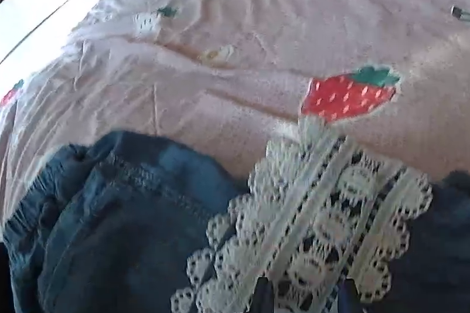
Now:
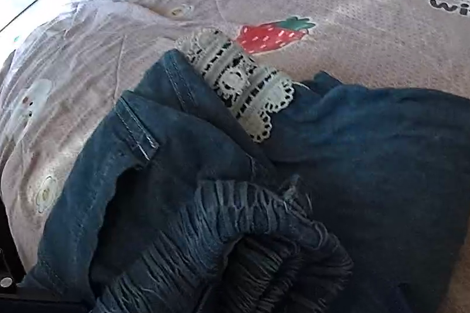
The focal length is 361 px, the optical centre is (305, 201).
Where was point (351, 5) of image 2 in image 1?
[432, 51]
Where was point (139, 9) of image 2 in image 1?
[164, 52]
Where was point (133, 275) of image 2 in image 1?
moved
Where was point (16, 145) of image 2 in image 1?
hidden
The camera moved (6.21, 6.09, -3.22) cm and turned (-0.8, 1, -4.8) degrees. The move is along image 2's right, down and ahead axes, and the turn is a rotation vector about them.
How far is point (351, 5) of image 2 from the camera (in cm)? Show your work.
In image 1: (432, 51)
Lens distortion: too large to triangulate
Depth by eye ≈ 28.2 cm
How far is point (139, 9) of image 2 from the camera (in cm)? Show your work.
In image 1: (164, 52)
Lens distortion: too large to triangulate
Depth by eye ≈ 35.5 cm
